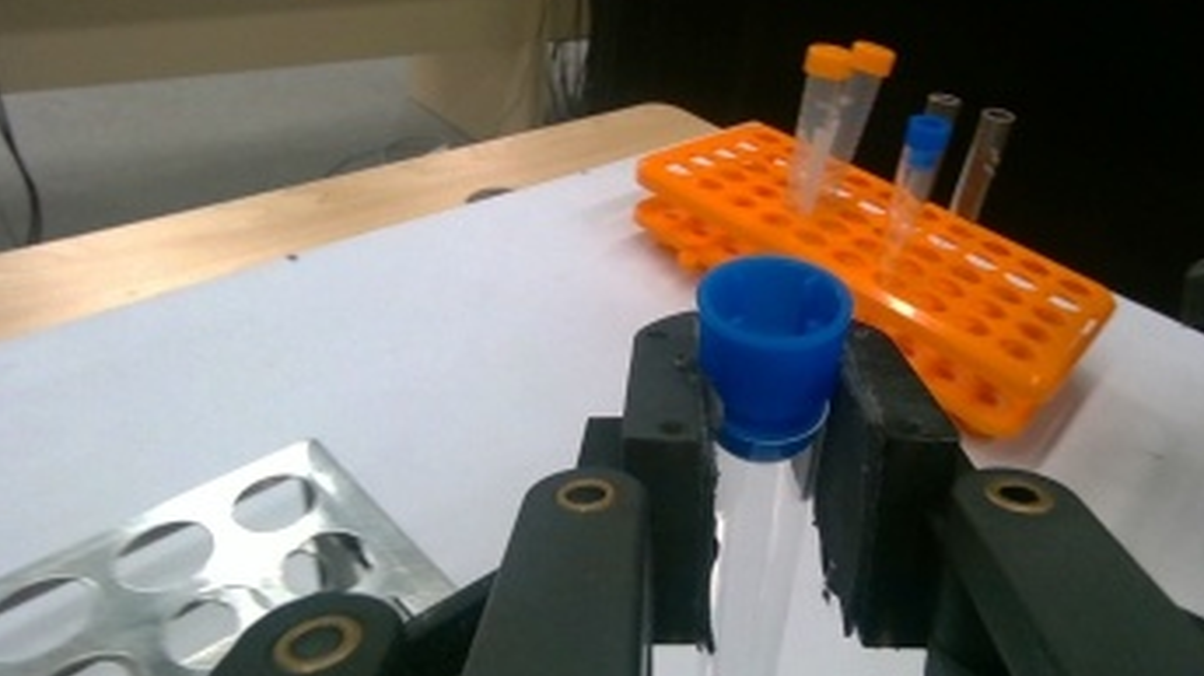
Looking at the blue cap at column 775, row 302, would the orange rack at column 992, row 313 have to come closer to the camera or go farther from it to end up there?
closer
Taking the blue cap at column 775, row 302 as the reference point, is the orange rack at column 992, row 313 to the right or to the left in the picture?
right
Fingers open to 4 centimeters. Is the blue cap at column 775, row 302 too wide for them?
no
